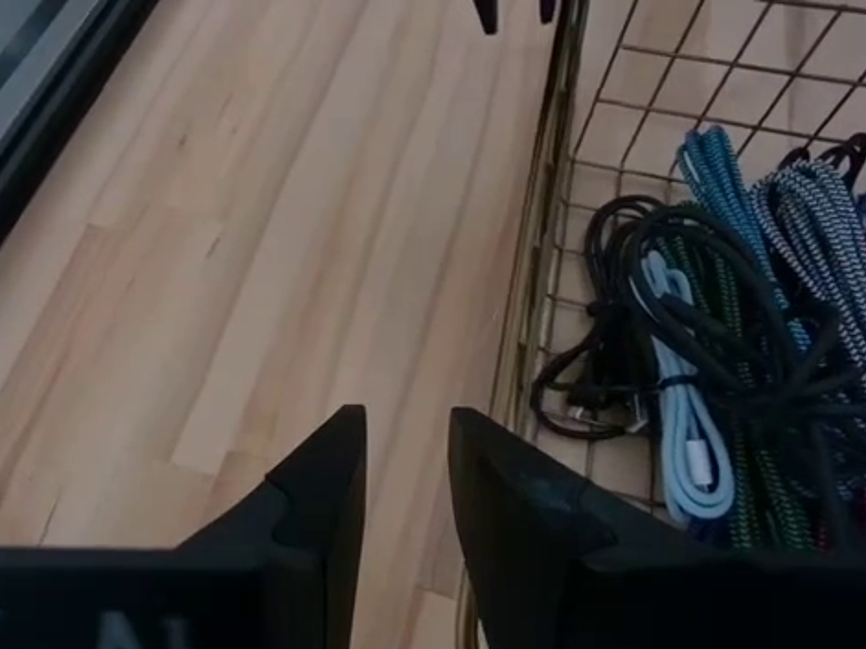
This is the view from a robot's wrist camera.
<question>Must the jaws be moved left so they line up with the basket at <797, 102>?</question>
<answer>no</answer>
<question>How far is it, along the gripper's heading, from the fingertips to the basket at <797, 102>? (in mm) Roughly is fine. Write numbers in words.</question>
<answer>two hundred sixty-four millimetres</answer>
<question>Vertically, in the tool's frame, how far is it from the tool tip's line to the basket at <797, 102>? (in mm) Roughly is fine. Write numbers in words.</question>
<answer>up: sixty-seven millimetres</answer>
